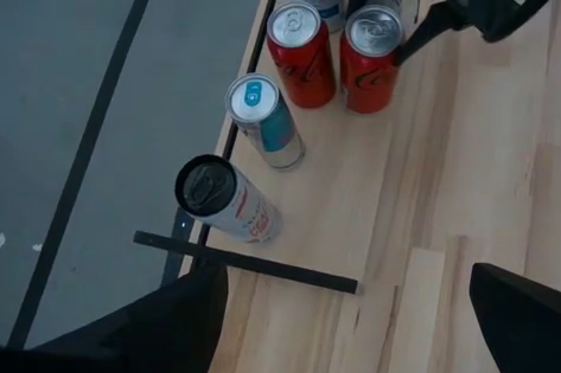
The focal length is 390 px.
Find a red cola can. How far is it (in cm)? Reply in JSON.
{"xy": [297, 29], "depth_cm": 38.1}
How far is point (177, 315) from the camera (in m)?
0.074
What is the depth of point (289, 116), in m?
0.397
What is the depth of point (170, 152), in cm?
150.5
